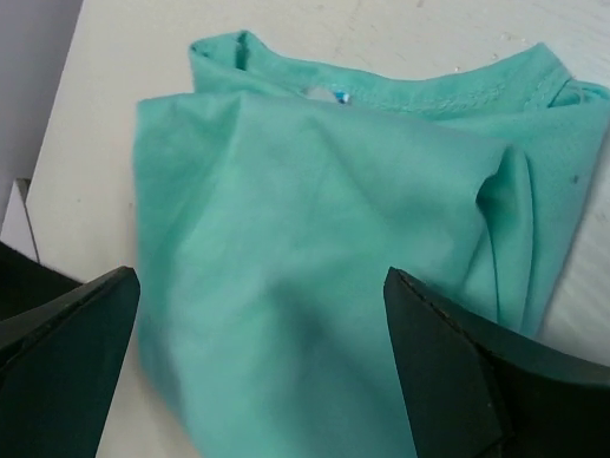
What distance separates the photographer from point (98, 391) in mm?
116

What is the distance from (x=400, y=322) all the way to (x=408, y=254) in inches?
1.49

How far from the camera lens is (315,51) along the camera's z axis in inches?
9.19

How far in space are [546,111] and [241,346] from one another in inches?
6.36

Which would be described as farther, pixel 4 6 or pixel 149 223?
pixel 4 6

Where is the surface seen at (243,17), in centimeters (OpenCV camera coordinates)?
(-3.7, -12.8, 27.7)

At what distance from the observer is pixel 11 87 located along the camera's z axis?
546mm

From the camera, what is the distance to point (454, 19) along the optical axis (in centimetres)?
18.2

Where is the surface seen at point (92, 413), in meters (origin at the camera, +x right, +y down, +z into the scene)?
(-0.053, 0.046, 0.112)

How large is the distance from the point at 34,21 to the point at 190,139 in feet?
1.351

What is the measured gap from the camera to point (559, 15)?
156mm

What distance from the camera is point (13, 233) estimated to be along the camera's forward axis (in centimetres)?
61.8

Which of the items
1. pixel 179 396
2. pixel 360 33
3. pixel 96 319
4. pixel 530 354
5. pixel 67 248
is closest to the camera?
pixel 530 354

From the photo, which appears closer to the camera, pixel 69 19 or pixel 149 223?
pixel 149 223

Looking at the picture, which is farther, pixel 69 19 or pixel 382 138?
pixel 69 19

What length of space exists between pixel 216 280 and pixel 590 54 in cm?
18.6

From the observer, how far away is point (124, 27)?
0.398 meters

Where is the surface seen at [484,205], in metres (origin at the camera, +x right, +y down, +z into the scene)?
(0.057, -0.007, 0.150)

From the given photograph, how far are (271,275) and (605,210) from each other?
13.2 cm

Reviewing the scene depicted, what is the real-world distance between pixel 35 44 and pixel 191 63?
1.281 ft

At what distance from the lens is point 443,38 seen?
18.5cm

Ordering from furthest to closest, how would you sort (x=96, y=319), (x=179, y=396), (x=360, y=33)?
(x=179, y=396) > (x=360, y=33) > (x=96, y=319)

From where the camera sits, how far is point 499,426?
3.00 inches
